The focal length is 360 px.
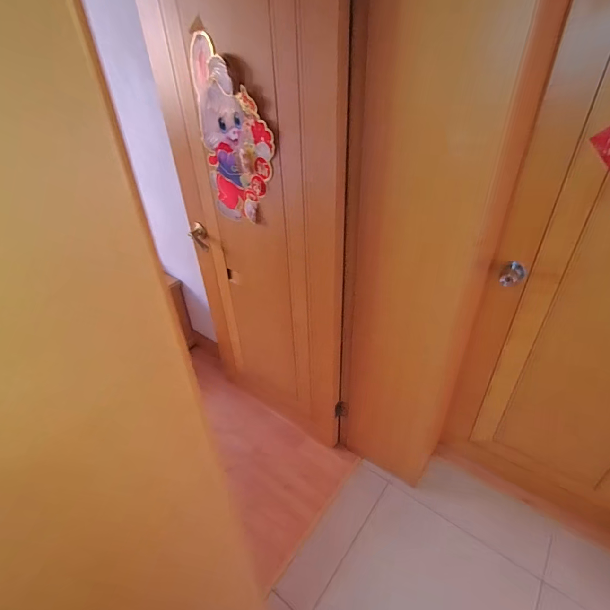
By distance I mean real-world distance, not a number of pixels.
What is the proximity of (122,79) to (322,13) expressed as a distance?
1.061 m

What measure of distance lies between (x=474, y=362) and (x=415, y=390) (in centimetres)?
30.5

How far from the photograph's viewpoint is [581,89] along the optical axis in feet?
2.818

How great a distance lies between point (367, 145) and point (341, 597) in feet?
4.907

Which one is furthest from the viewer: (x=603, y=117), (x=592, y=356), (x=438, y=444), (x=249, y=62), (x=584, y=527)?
(x=438, y=444)

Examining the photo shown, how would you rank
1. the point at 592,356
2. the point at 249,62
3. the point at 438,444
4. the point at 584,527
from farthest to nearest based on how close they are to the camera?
the point at 438,444
the point at 584,527
the point at 592,356
the point at 249,62

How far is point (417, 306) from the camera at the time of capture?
1.096 meters

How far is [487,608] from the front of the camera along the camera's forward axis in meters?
1.187

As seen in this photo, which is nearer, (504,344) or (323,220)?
(323,220)

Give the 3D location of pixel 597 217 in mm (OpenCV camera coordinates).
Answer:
(782, -233, 960)

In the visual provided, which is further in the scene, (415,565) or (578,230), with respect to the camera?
(415,565)

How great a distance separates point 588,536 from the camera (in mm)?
1304

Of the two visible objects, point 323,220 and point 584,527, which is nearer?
point 323,220

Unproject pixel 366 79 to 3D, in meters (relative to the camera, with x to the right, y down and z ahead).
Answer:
(0.150, -0.551, 0.876)

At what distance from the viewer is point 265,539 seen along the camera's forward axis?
1361 millimetres

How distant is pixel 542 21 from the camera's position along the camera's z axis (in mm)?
844

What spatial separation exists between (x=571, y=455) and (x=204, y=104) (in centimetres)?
178.5

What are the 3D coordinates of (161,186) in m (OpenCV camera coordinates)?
(-0.731, -0.603, 1.830)

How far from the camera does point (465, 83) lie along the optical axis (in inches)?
31.39

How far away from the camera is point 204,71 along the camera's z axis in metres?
1.117

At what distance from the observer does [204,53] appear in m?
1.077

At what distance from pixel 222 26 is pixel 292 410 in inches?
59.81

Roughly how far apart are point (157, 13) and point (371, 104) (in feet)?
2.509
